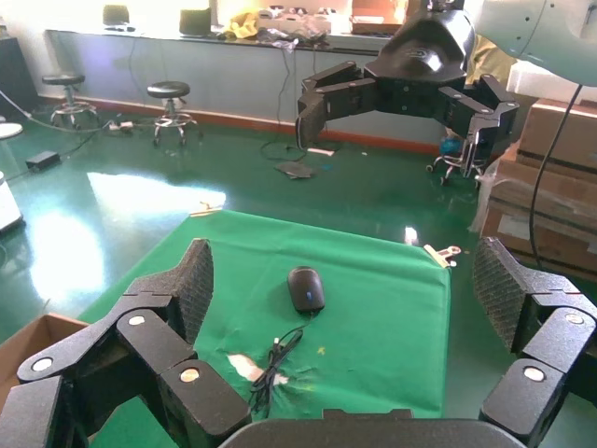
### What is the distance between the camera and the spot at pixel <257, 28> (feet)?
approx. 9.8 feet

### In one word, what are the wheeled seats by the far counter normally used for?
Sitting

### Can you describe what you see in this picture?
Your gripper's black fingers frame a green cloth with a black wired computer mouse on it, while another robot gripper, stools and cardboard boxes are visible around the room.

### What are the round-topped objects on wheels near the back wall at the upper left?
Stools

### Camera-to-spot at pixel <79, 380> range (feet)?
approx. 0.3 feet

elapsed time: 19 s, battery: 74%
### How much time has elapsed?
19 seconds

